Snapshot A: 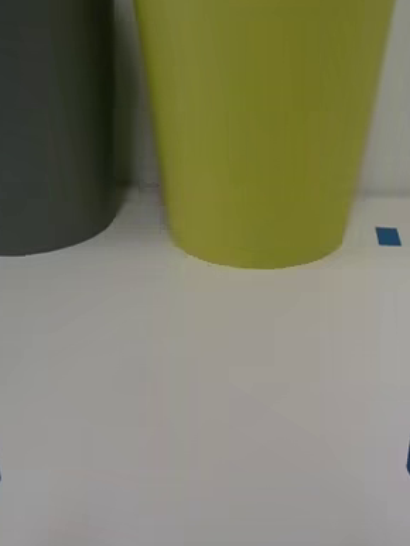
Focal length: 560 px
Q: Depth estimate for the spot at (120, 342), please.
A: About 35.3 centimetres
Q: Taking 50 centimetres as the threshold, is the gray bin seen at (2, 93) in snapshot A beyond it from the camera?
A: No
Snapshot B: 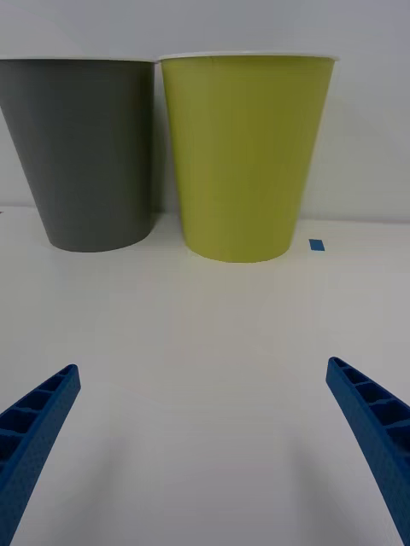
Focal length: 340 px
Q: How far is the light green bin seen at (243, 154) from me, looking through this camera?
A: About 35.7 centimetres
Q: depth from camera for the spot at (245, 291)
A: About 37.7 centimetres
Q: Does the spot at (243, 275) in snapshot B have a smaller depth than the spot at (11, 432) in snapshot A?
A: No
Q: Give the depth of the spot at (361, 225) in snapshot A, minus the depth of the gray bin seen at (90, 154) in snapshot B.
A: 12.0 centimetres
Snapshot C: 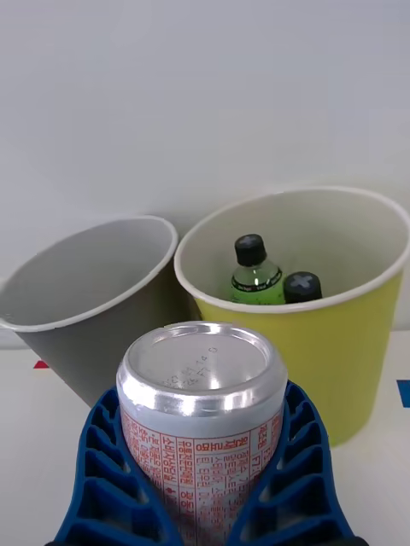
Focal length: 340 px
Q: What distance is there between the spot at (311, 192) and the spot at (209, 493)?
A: About 31.9 centimetres
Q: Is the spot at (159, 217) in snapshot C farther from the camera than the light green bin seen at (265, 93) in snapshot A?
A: Yes
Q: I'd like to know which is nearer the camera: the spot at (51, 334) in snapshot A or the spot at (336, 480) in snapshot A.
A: The spot at (336, 480) in snapshot A
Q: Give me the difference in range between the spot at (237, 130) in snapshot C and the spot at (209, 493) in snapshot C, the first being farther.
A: About 25.8 centimetres
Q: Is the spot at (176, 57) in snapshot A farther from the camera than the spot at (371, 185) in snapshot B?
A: No
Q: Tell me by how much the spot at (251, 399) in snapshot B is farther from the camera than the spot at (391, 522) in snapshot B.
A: About 6.9 centimetres
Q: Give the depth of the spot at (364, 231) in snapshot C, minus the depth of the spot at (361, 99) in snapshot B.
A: -15.4 centimetres
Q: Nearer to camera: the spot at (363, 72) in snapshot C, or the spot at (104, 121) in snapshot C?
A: The spot at (363, 72) in snapshot C
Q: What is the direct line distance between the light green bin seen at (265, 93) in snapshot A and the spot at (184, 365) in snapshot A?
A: About 18.3 centimetres
